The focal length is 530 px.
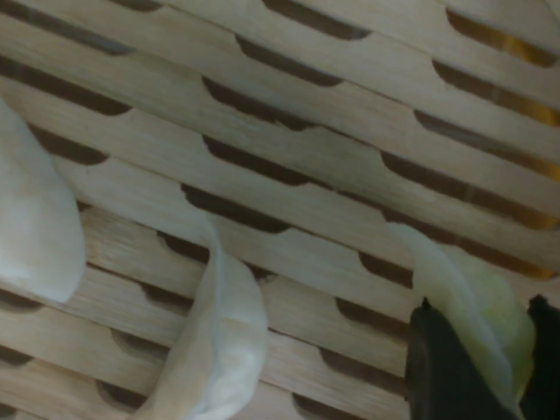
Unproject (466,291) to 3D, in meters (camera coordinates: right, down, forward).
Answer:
(0.041, 0.018, 0.118)

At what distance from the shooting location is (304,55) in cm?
13.9

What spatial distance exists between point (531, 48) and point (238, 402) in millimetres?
122

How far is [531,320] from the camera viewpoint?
4.12 inches

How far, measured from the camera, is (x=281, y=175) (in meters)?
0.14

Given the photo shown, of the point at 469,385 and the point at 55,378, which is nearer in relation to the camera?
the point at 469,385

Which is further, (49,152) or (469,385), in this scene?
(49,152)

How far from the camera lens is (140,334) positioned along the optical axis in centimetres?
13.8

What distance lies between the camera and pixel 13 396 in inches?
5.34

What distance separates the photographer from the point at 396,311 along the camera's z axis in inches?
5.57

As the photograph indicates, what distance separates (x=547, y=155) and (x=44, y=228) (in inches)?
5.31

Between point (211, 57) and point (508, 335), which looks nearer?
point (508, 335)

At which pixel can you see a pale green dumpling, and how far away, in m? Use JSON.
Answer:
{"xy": [466, 303], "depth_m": 0.115}

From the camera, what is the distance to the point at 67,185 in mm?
143

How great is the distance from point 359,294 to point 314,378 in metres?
0.03

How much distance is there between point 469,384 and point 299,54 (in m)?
0.09

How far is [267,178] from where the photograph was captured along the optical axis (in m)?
0.14

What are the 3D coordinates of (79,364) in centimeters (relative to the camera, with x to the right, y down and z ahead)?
(-5.2, 4.0, 13.6)
